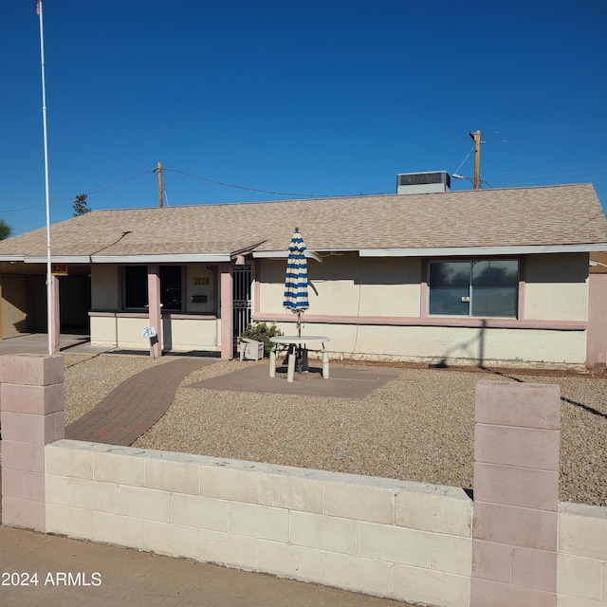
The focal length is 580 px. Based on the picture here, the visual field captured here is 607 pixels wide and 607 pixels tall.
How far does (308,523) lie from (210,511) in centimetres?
75

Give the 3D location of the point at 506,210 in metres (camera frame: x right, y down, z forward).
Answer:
(5.26, -2.42, 15.11)

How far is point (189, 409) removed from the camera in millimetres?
8711

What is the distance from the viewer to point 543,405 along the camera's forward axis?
3.31 m

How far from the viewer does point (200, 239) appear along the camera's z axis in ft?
53.0

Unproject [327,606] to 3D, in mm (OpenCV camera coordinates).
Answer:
(149, 1871, 3607)

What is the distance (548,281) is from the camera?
12.9 metres

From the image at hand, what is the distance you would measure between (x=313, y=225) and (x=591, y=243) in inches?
284

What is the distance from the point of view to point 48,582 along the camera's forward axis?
3934 mm

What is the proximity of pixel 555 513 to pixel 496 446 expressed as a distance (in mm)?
475

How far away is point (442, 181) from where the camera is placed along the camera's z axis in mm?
20750

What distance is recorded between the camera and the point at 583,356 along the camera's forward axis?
12.7 meters

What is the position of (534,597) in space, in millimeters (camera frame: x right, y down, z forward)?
(1330, 1696, 3365)

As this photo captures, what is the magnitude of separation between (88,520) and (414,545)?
2.54m

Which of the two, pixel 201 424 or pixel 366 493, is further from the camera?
pixel 201 424

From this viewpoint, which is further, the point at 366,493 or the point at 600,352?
the point at 600,352

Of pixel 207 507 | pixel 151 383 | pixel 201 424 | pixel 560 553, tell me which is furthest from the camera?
pixel 151 383

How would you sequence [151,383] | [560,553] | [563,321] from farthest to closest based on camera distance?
[563,321], [151,383], [560,553]

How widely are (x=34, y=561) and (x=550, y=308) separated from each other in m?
11.5

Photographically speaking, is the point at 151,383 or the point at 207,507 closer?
the point at 207,507

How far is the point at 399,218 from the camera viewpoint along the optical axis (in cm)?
1578

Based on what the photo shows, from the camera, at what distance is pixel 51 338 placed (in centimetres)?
1373

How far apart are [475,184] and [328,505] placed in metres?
22.8
